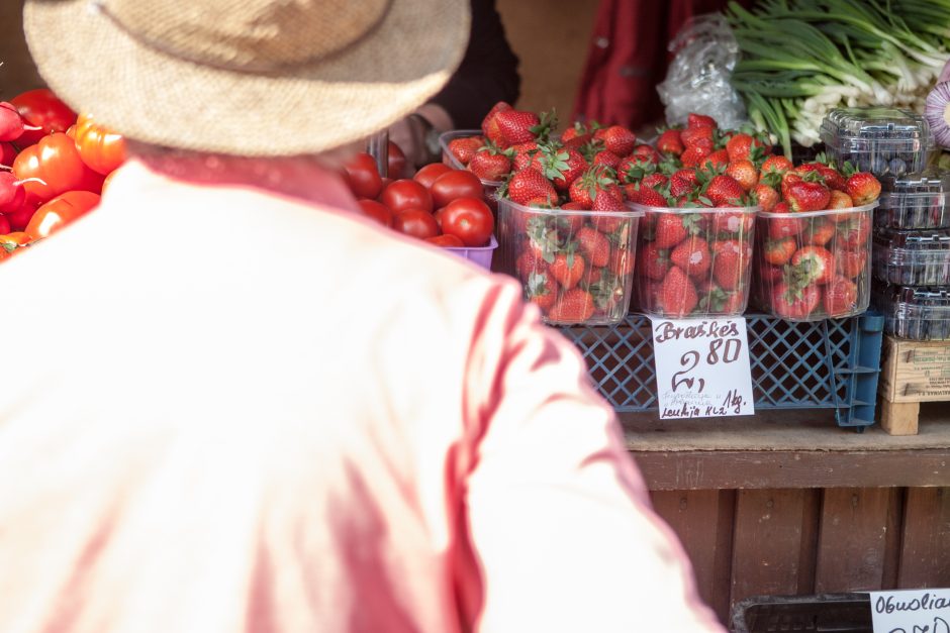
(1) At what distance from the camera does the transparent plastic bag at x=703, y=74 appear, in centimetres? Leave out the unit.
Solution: 234.5
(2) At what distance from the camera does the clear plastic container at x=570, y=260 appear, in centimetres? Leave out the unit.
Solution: 174.6
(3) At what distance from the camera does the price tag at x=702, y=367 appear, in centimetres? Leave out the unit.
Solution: 178.0
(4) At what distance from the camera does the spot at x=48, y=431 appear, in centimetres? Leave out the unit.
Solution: 107.3
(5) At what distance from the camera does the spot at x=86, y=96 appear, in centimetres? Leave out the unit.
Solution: 111.8
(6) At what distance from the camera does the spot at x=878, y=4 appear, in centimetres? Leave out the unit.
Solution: 231.0
